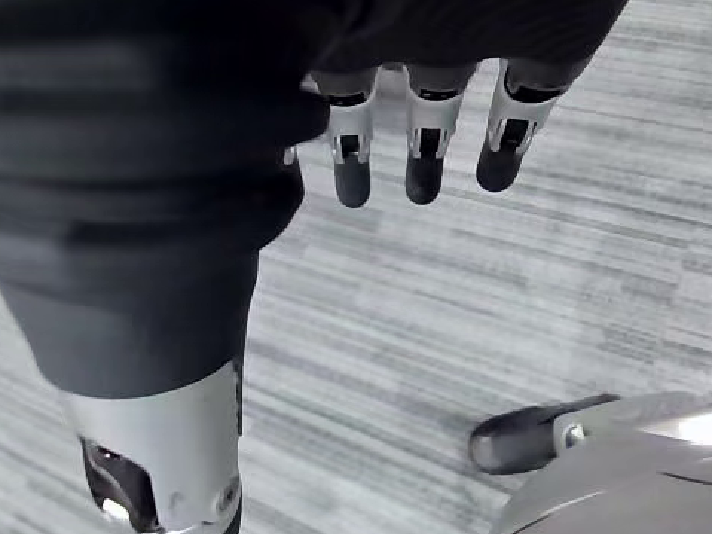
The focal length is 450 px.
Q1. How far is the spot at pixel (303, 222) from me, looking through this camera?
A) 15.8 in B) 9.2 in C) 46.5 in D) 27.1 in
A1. D) 27.1 in

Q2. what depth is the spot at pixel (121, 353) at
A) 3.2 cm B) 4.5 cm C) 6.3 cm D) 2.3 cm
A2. C) 6.3 cm

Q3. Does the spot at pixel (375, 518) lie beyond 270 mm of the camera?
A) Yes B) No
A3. A) Yes

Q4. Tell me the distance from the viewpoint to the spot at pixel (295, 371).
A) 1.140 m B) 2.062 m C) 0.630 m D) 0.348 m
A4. C) 0.630 m

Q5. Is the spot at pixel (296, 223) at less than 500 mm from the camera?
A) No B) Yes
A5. A) No

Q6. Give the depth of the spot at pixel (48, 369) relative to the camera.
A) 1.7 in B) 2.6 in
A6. B) 2.6 in

